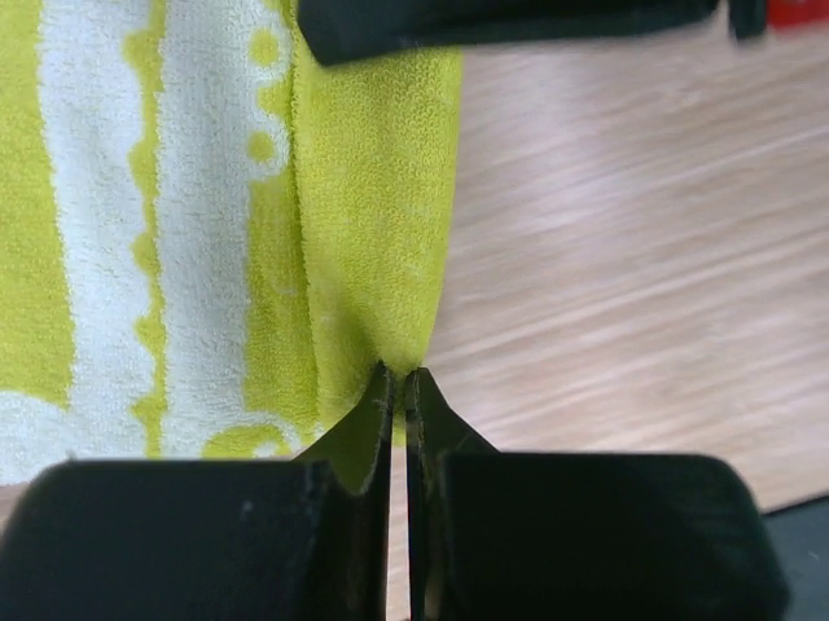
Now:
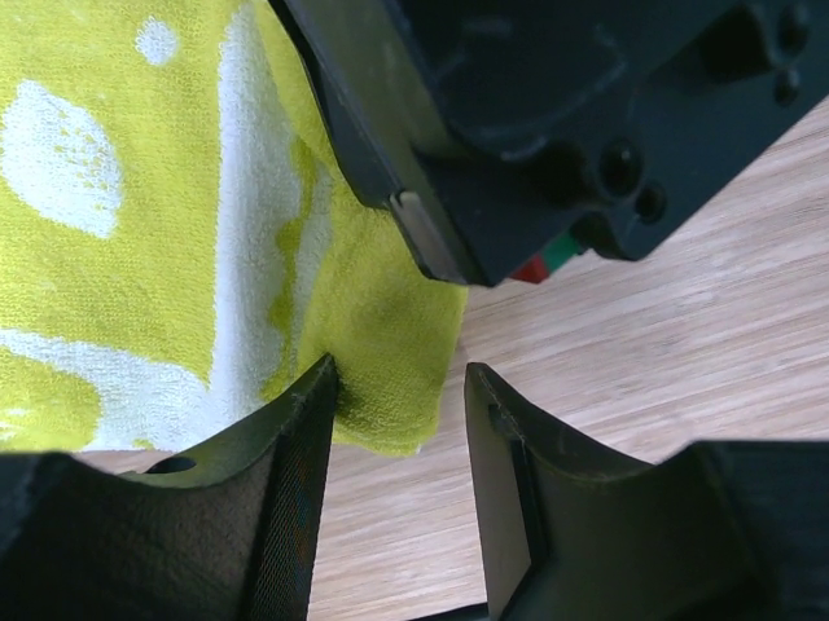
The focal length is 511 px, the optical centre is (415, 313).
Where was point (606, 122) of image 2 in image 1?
moved
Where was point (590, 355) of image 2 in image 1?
[605, 401]
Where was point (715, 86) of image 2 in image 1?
moved
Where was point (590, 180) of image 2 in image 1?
moved
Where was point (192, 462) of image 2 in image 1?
on the gripper
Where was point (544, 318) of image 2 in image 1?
[574, 374]
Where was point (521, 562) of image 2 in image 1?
on the gripper
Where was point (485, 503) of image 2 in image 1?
on the gripper
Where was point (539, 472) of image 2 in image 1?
on the gripper
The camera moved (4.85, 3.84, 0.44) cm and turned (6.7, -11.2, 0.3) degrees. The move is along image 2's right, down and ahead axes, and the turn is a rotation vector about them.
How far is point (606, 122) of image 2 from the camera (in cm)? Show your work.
In image 1: it moved, so can't triangulate
Depth by eye: about 3.7 cm
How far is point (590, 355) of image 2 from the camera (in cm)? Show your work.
In image 1: (605, 401)
Lens distortion: small
With the camera's turn undone = (605, 401) rotated by (-6.7, 11.2, -0.3) degrees = (738, 475)
Parallax in x = 738 - 590 = 148 px
Pixels from centre = 738 - 415 = 323 px
Depth = (focal length * move right - pixels from centre * move ahead) / parallax = (511 * 4.85 - 323 * 0.44) / 148 = (2478.35 - 142.12) / 148 = 2336.23 / 148 = 15.8 cm
